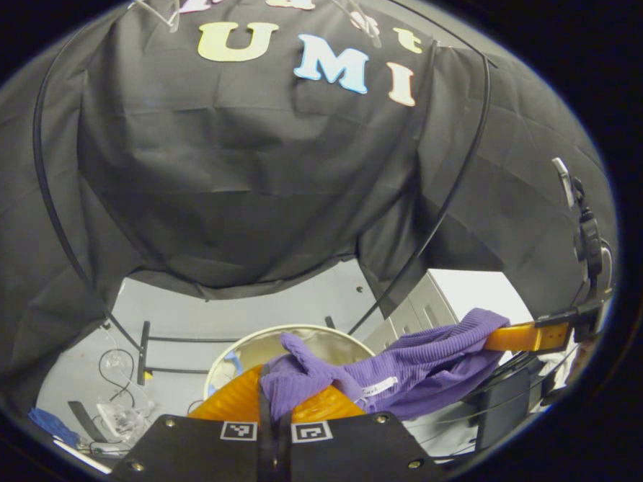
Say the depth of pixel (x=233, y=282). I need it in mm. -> roughly 1017 millimetres
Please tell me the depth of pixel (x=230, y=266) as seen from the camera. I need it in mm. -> roughly 958 millimetres
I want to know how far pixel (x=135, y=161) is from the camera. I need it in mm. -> roughly 591 millimetres
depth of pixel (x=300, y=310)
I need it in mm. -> roughly 911 millimetres
